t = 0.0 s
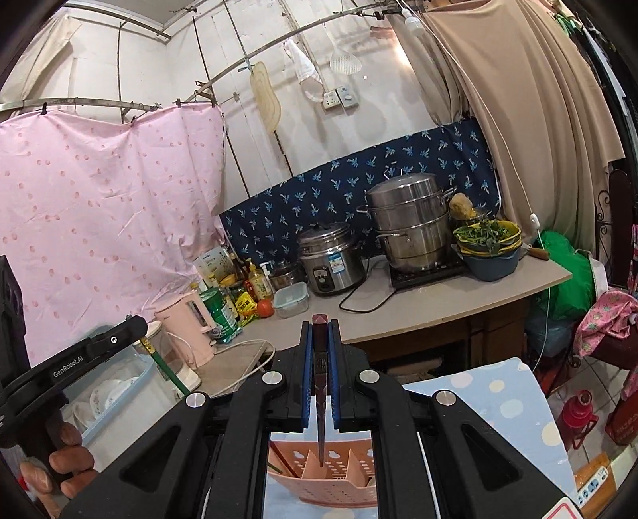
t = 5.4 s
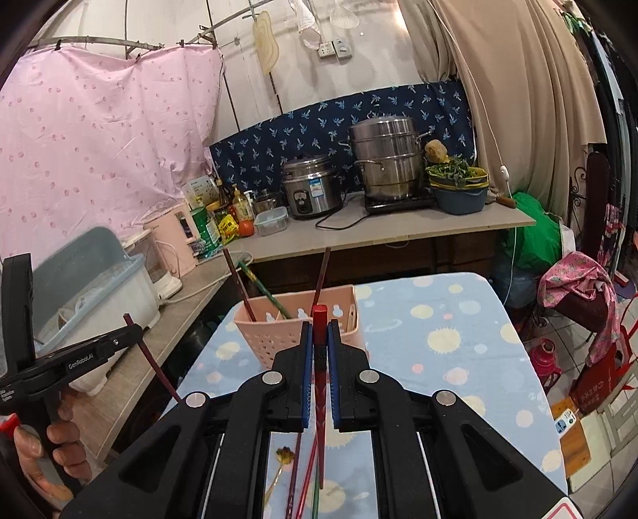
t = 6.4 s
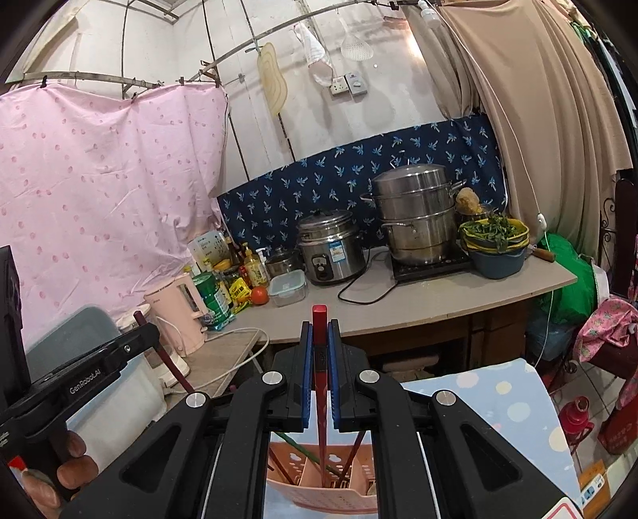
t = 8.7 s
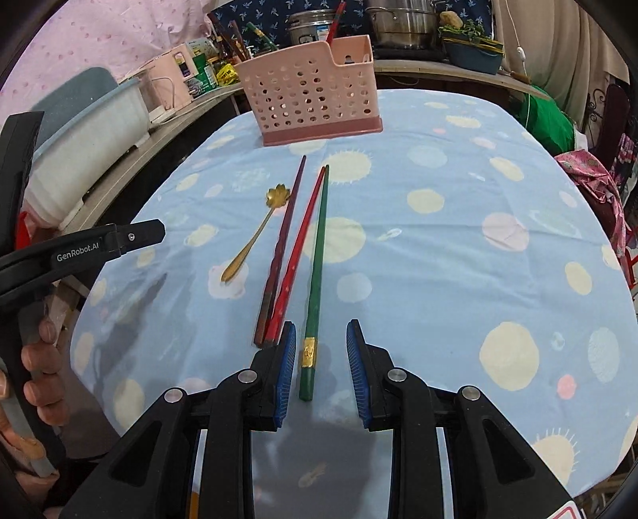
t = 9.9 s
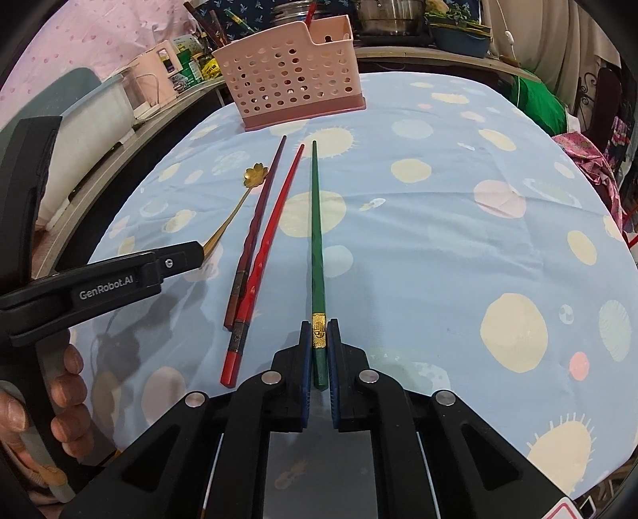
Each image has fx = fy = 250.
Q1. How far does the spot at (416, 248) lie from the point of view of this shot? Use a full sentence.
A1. In camera coordinates, the spot at (416, 248) has a depth of 145 mm.

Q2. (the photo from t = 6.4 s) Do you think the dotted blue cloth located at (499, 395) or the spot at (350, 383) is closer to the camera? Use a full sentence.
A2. Looking at the dotted blue cloth located at (499, 395) and the spot at (350, 383), what sits nearer the lens is the spot at (350, 383).

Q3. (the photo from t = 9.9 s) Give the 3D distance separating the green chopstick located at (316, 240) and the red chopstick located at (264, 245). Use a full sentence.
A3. A string stretched from the green chopstick located at (316, 240) to the red chopstick located at (264, 245) would measure 37 mm.

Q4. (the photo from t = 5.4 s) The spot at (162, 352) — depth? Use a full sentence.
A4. In camera coordinates, the spot at (162, 352) has a depth of 448 mm.

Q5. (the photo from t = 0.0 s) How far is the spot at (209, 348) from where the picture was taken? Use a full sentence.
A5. The spot at (209, 348) lies at roughly 787 mm from the camera.

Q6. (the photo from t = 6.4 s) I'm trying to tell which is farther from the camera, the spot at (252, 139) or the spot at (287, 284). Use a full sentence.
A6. Between the spot at (287, 284) and the spot at (252, 139), the one that lies farther from the camera is the spot at (252, 139).

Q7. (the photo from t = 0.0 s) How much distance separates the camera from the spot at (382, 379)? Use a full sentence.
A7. The picture puts the spot at (382, 379) at a depth of 74 mm.

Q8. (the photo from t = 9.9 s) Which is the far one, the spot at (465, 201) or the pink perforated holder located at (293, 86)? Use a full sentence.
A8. Between the pink perforated holder located at (293, 86) and the spot at (465, 201), the one that lies farther from the camera is the pink perforated holder located at (293, 86).

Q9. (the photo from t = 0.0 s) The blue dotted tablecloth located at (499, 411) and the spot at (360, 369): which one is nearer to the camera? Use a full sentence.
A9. For the blue dotted tablecloth located at (499, 411) versus the spot at (360, 369), closer to the camera is the spot at (360, 369).

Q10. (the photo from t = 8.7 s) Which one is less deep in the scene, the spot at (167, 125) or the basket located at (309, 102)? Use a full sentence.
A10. Depth-wise, of the spot at (167, 125) and the basket located at (309, 102), the nearer is the basket located at (309, 102).

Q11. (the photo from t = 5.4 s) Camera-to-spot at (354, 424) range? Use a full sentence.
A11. Seen from the camera, the spot at (354, 424) lies at a depth of 61 mm.

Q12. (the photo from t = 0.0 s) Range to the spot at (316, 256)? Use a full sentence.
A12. From the lens, the spot at (316, 256) is about 960 mm away.

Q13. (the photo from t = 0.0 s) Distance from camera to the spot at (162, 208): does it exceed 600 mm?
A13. Yes.

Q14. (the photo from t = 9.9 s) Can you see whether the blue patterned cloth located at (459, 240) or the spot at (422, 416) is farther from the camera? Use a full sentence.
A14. Depth comparison of the blue patterned cloth located at (459, 240) and the spot at (422, 416): the farther is the blue patterned cloth located at (459, 240).

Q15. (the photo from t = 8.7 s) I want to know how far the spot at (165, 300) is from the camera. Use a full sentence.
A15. From the look of it, the spot at (165, 300) is 203 mm from the camera.

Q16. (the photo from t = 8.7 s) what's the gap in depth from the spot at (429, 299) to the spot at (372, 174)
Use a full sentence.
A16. From the viewpoint, the spot at (372, 174) is farther than the spot at (429, 299) by approximately 89 mm.

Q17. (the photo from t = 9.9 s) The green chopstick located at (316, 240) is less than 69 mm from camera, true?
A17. No.

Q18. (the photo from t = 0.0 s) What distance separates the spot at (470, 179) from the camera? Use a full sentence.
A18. The range from the camera to the spot at (470, 179) is 900 mm.

